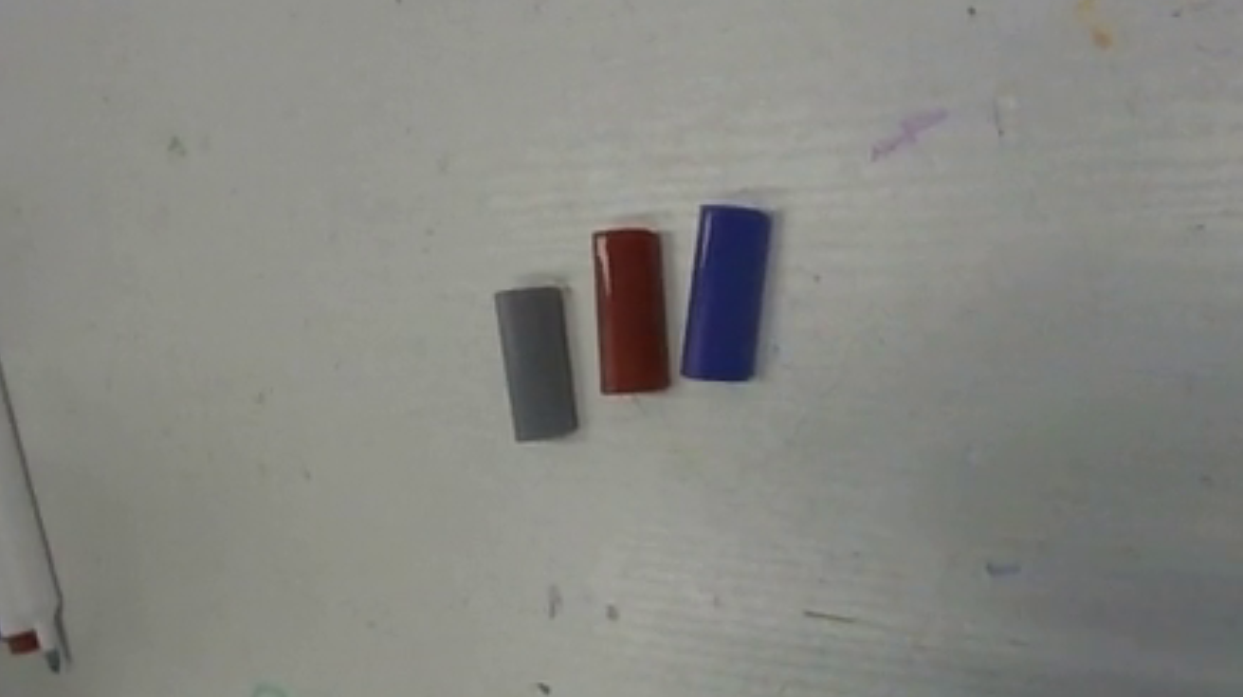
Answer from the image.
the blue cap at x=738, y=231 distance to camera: 0.19 m
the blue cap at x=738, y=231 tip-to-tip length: 0.03 m
